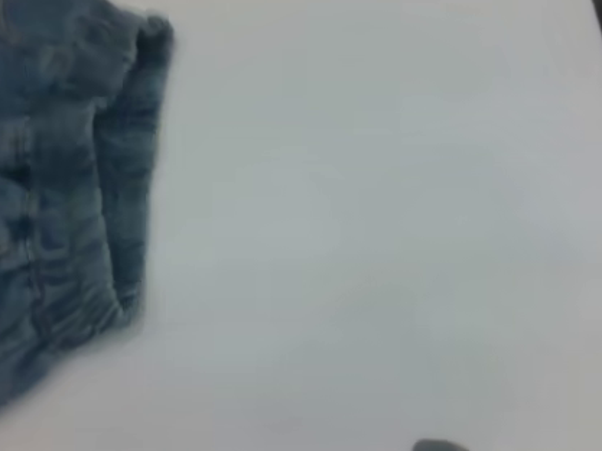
The spot at pixel <433, 10> or the spot at pixel <501, 346>, farther from camera? Reply in plain English.
Of the pair the spot at pixel <433, 10> and the spot at pixel <501, 346>, the one farther out is the spot at pixel <433, 10>.
How far into the scene is the waistband @ <120, 198>, counting from the camera? Round it. Reply in plain English.
From where the picture was taken, the waistband @ <120, 198> is about 49 centimetres away.
Estimate the distance between the camera and the spot at pixel <360, 138>. Round it. Reply in plain English.
The z-distance from the camera to the spot at pixel <360, 138> is 51 centimetres.
Work out how far the spot at pixel <46, 169> is from the camera's viewpoint. Round it. Reply in plain English.
The spot at pixel <46, 169> has a depth from the camera of 50 centimetres.
need distance the spot at pixel <433, 10> to the spot at pixel <46, 169>
Round it. Reply in plain English.
The spot at pixel <433, 10> and the spot at pixel <46, 169> are 25 centimetres apart.
Tell me the distance from the viewpoint to the spot at pixel <194, 75>. Round it. Reply in plain English.
Seen from the camera, the spot at pixel <194, 75> lies at a depth of 54 centimetres.
